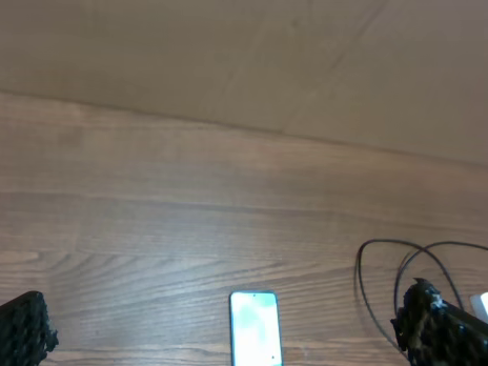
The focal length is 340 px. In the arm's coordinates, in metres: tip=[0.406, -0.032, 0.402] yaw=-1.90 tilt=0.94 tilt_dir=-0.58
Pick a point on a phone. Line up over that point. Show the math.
Phone: pixel (255, 317)
Spot straight below the gripper: (114, 341)
Gap right in the image ~ 0.199 m
Gap up in the image ~ 0.036 m
Image right, in the arm's axes = (cos(yaw), sin(yaw)) = (cos(-1.90), sin(-1.90)) = (-0.323, -0.946)
Image up, in the arm's axes = (-sin(yaw), cos(yaw)) = (0.946, -0.323)
Move = gap right * image right + gap up * image up = 0.199 * (-0.323, -0.946) + 0.036 * (0.946, -0.323) = (-0.030, -0.200) m
Goal = tip + move = (0.406, -0.032) + (-0.030, -0.200) = (0.376, -0.232) m
Distance to move = sqrt((-0.030)**2 + (-0.200)**2) = 0.202 m
Already lined up (within 0.02 m)? 0.202 >= 0.02, so no
